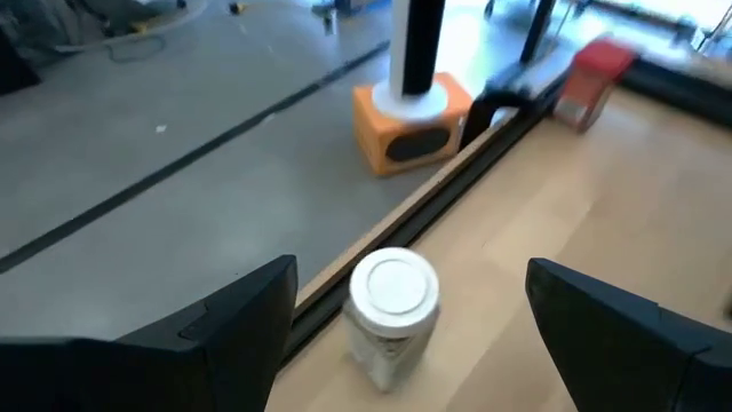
1. Okay so which is closer to the fingers, the red-lidded spice container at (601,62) or the white-lidded jar?
the white-lidded jar
